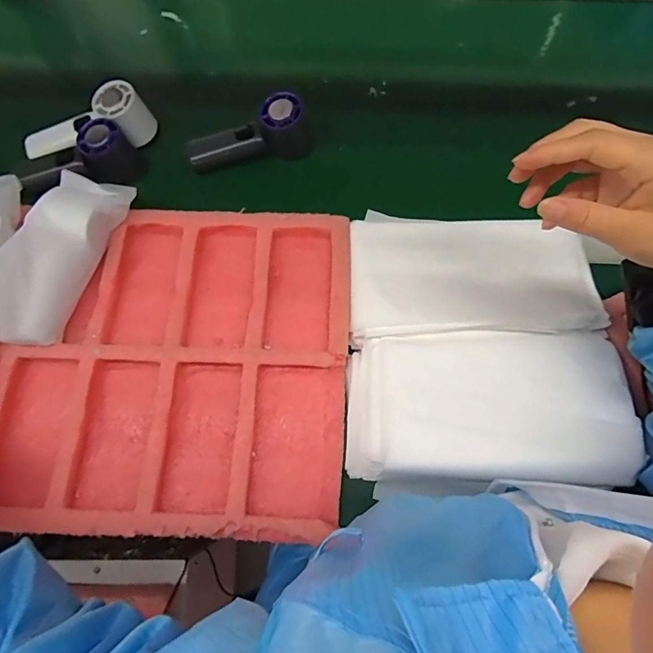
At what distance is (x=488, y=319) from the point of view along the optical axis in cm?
41.3

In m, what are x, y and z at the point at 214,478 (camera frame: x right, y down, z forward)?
(-0.107, 0.145, 0.397)

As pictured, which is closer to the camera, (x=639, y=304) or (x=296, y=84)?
(x=639, y=304)

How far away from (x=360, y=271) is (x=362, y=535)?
0.851ft

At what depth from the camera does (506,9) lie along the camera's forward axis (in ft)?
1.976

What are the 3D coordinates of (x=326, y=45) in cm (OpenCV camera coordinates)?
(0.0, -38.8, 57.7)

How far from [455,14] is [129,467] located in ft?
2.352

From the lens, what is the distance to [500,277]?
43.0 centimetres

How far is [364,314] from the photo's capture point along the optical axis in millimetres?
428

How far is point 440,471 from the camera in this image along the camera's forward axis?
0.378 metres

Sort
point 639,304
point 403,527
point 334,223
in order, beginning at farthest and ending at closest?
point 334,223 > point 639,304 > point 403,527

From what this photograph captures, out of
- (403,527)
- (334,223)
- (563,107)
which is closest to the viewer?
(403,527)

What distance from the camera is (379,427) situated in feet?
1.282

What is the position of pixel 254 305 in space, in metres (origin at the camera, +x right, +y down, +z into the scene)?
(-0.074, -0.022, 0.430)

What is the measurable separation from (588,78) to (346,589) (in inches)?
27.32

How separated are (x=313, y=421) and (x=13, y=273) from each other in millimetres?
316

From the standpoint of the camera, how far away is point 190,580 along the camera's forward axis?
2.350 feet

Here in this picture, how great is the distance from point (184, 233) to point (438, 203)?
1.060 ft

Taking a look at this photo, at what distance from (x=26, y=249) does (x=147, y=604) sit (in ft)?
1.549

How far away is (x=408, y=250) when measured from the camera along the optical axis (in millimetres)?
435

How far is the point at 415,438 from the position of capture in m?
0.384

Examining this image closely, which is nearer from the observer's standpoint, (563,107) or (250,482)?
(250,482)
